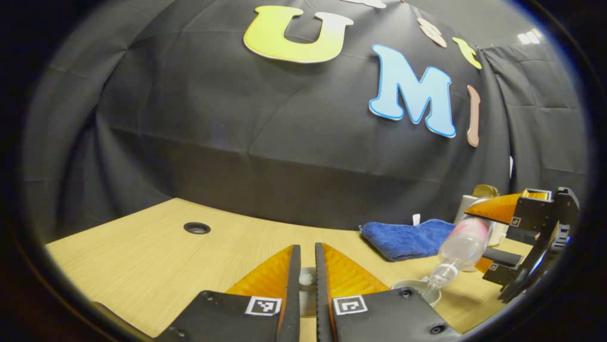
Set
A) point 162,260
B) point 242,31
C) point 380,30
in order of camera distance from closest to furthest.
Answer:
1. point 162,260
2. point 242,31
3. point 380,30

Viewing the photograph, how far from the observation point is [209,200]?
501mm

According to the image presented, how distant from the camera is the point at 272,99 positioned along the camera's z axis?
0.479 m

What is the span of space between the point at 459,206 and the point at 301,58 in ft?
2.671

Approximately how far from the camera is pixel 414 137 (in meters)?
0.534

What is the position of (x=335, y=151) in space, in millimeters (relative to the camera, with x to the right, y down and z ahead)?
(86, -60, 510)

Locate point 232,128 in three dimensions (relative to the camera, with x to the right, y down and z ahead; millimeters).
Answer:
(-191, -127, 471)

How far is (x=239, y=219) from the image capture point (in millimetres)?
482

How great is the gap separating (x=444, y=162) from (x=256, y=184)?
0.652 metres

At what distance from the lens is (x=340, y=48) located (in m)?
0.476

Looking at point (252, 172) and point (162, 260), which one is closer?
point (162, 260)

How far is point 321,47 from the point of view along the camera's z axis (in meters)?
0.467

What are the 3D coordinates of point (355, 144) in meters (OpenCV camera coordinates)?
(0.146, -0.083, 0.515)

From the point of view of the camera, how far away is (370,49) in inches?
19.78

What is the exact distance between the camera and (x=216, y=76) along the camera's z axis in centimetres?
44.1

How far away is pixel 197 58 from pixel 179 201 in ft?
1.655

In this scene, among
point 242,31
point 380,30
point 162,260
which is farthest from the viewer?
point 380,30

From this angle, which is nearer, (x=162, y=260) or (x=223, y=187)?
(x=162, y=260)

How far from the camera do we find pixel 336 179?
0.518 meters

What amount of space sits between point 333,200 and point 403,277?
1.007ft

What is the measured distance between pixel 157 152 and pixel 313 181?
1.577 ft

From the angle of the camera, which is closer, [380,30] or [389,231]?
[389,231]

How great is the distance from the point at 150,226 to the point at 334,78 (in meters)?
0.641
